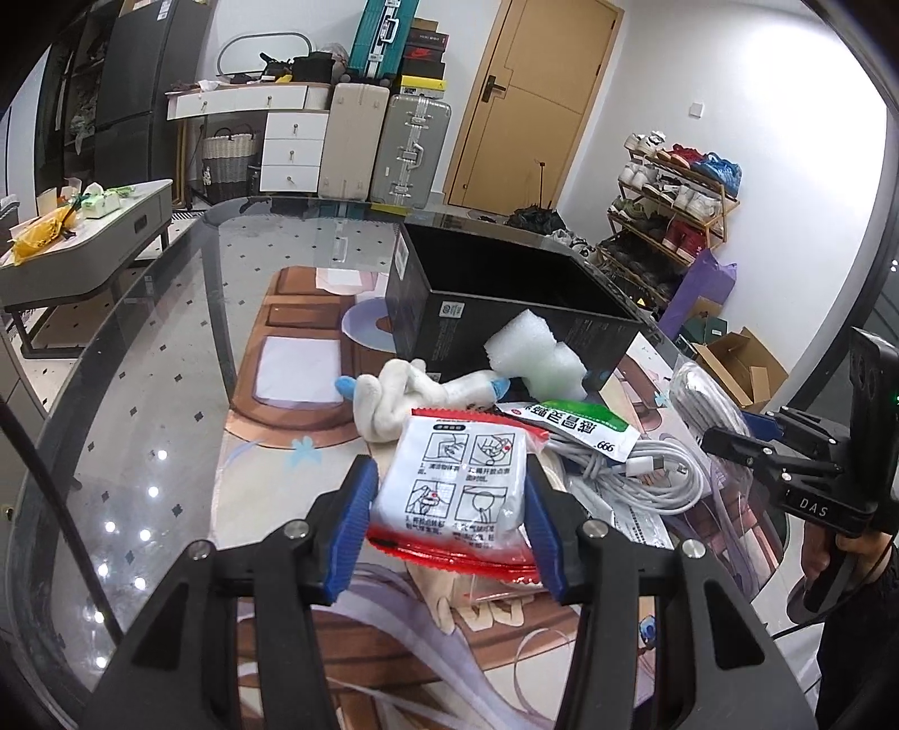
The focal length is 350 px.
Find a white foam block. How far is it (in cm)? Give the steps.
Location: (526, 341)
Endpoints: (492, 369), (547, 324)
Apparent span = sqrt((547 - 492)^2 + (369 - 324)^2) = 71 px
Real span: about 4.2 cm
Distance from the camera = focal length * real span / apparent span = 350 * 4.2 / 71 = 20.7 cm
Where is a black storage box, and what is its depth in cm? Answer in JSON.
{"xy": [498, 284], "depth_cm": 30.8}
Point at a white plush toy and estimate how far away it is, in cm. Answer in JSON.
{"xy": [385, 398], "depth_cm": 17.0}
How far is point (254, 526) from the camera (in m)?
0.13
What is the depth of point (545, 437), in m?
0.13
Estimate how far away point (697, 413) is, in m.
0.18
